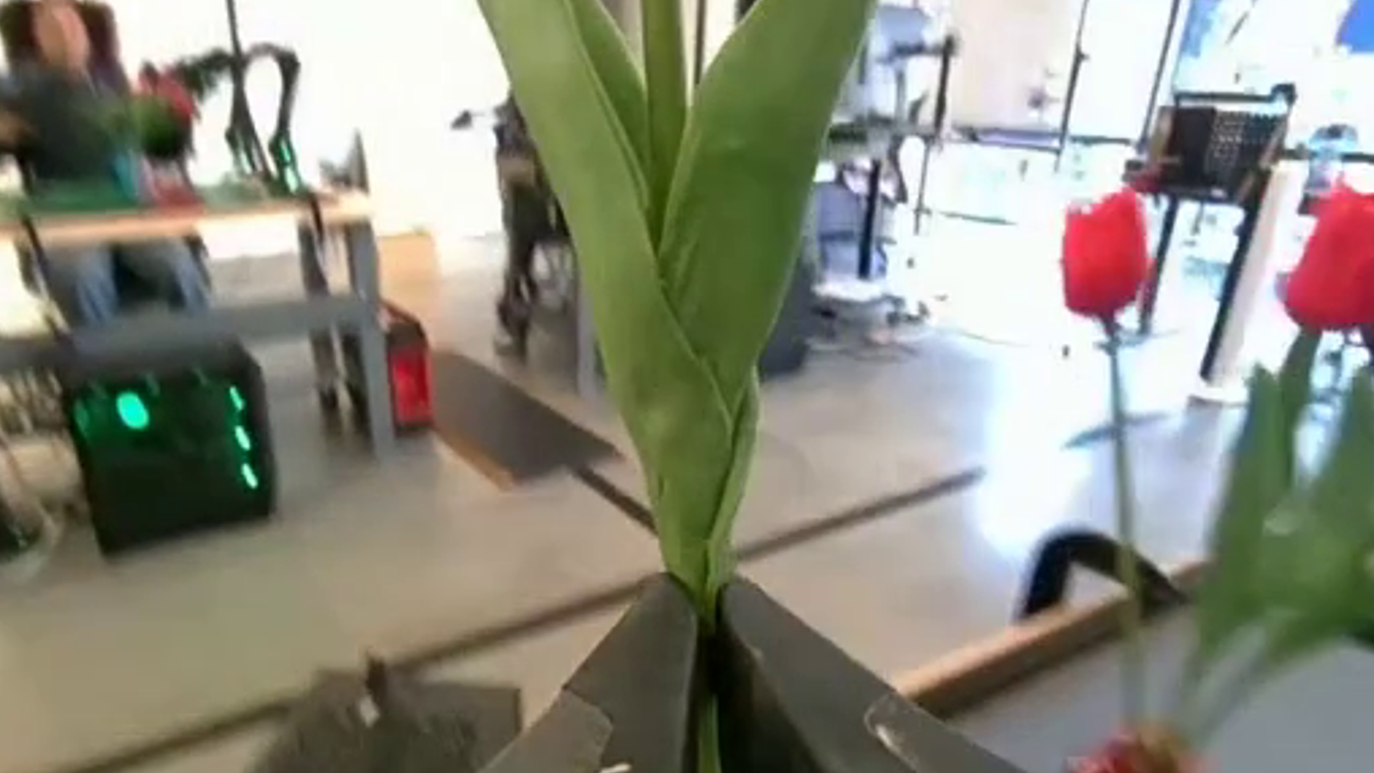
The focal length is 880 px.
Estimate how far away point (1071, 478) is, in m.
2.82
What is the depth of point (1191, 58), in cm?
406.6
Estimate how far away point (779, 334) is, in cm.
365.1
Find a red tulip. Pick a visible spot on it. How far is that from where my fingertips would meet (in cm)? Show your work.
Where the fingertips would meet: at (705, 625), depth ≈ 11.0 cm
Red tulip: at (1107, 259), depth ≈ 31.1 cm
Forward = object depth − fingertip depth = 31.1 − 11.0 = 20.1 cm
Right of the fingertips ≈ 16.2 cm
Down from the fingertips ≈ -9.5 cm
Distance = √(forward² + right² + down²) = √(20.1² + 16.2² + (-9.5)²) = 27.5 cm
